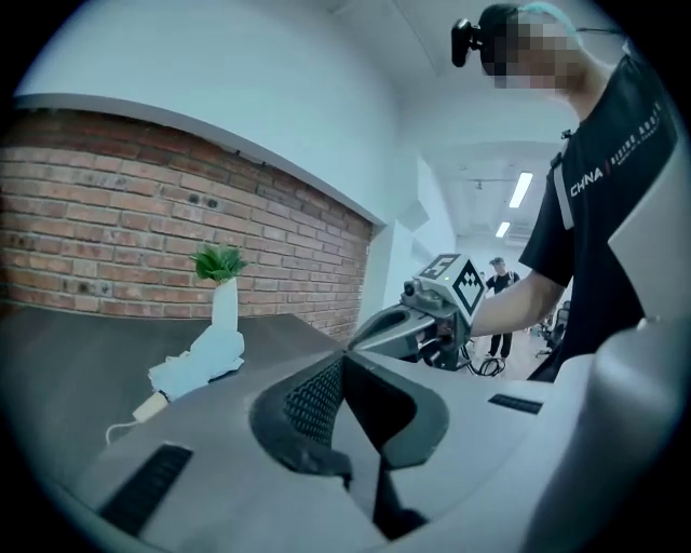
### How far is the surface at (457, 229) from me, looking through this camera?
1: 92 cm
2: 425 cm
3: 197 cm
2: 425 cm

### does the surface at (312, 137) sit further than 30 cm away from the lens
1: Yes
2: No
1: Yes

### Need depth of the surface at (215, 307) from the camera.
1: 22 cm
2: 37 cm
2: 37 cm

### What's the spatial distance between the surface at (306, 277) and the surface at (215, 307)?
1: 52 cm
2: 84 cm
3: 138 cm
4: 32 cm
1: 52 cm

